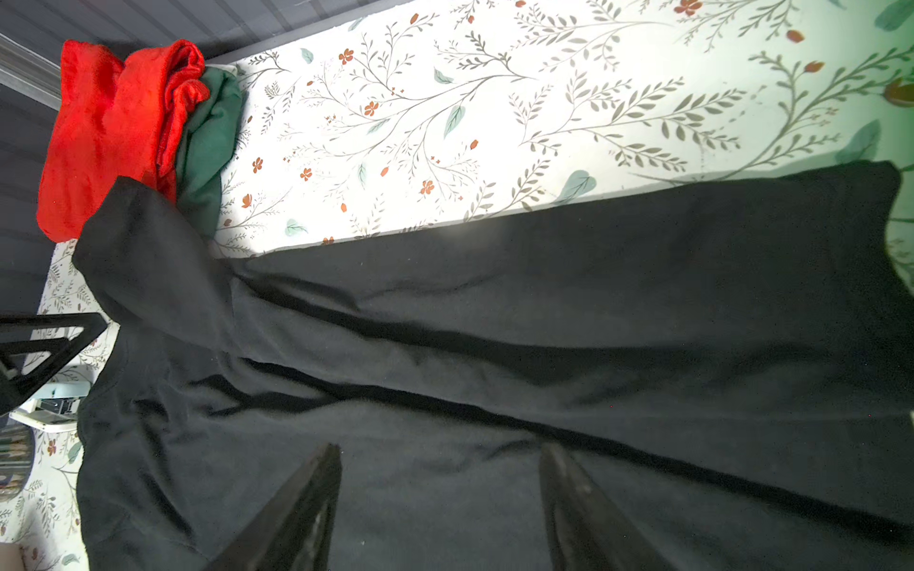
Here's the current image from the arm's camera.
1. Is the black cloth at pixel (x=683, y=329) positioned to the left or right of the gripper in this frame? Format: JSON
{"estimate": "right"}
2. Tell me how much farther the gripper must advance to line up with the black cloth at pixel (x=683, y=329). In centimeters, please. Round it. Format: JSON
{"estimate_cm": 10}
